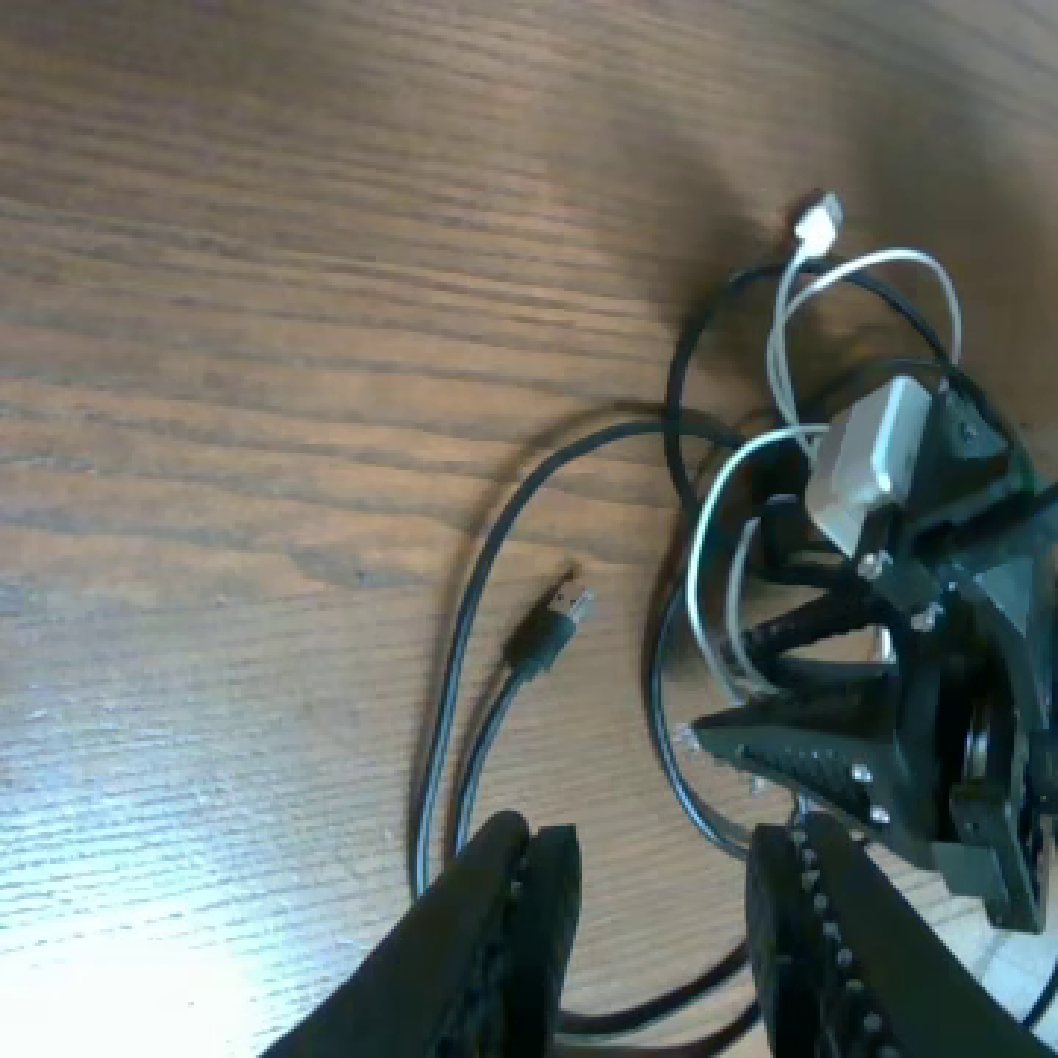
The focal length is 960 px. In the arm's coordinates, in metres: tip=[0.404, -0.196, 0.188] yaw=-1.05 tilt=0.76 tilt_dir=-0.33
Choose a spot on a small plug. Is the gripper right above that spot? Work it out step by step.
Small plug: at (551, 627)
Going straight down, the gripper lands at: (236, 661)
Offset right in the image ≈ 0.089 m
Offset up in the image ≈ 0.007 m
Image right, in the arm's axes = (cos(yaw), sin(yaw)) = (cos(-1.05), sin(-1.05)) = (0.498, -0.867)
Image up, in the arm's axes = (-sin(yaw), cos(yaw)) = (0.867, 0.498)
Move = offset right × image right + offset up × image up = 0.089 × (0.498, -0.867) + 0.007 × (0.867, 0.498) = (0.050, -0.074) m
Target = tip + move = (0.404, -0.196) + (0.050, -0.074) = (0.454, -0.270) m
Distance to move = √(0.050² + (-0.074)²) = 0.089 m
Lined up (within 0.02 m)? 0.089 ≥ 0.02, so no
